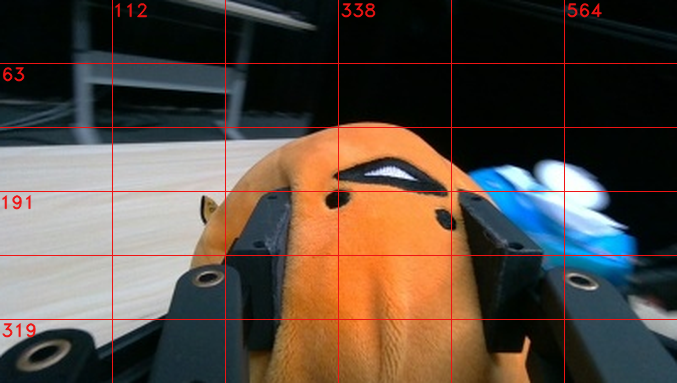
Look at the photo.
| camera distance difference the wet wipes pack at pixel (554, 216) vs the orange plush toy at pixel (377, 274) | 32.4 cm |
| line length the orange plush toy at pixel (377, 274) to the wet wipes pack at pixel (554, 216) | 39.8 cm |
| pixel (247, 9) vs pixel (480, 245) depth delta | 151.6 cm |
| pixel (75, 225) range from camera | 29.5 cm |
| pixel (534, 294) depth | 7.5 cm |
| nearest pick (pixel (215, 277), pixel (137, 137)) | pixel (215, 277) |
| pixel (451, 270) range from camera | 8.5 cm |
